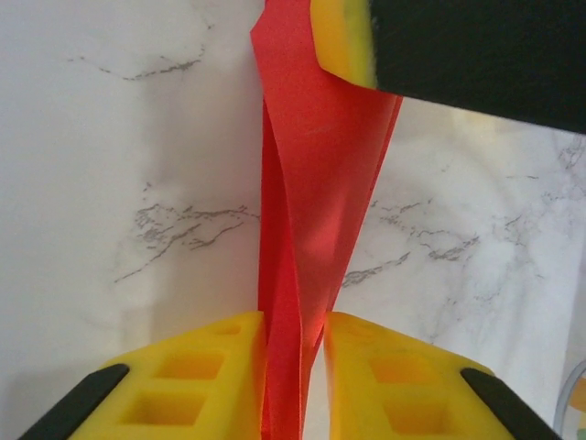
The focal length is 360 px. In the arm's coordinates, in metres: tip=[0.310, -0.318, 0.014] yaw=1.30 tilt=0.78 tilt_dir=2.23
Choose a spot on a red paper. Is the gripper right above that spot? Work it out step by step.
Red paper: pixel (316, 183)
Going straight down, the gripper lands at: (295, 330)
Offset right in the picture ≈ 0.000 m
Offset up in the picture ≈ 0.038 m
Picture right, in the arm's axes = (cos(yaw), sin(yaw)) = (cos(1.30), sin(1.30)) = (0.267, 0.964)
Picture up, in the arm's axes = (-sin(yaw), cos(yaw)) = (-0.964, 0.267)
Move = offset right × picture right + offset up × picture up = 0.000 × (0.267, 0.964) + 0.038 × (-0.964, 0.267) = (-0.037, 0.010) m
Goal = tip + move = (0.310, -0.318) + (-0.037, 0.010) = (0.273, -0.308) m
Length of the move = √((-0.037)² + 0.010²) = 0.038 m
Lined up (within 0.02 m)? 0.038 ≥ 0.02, so no
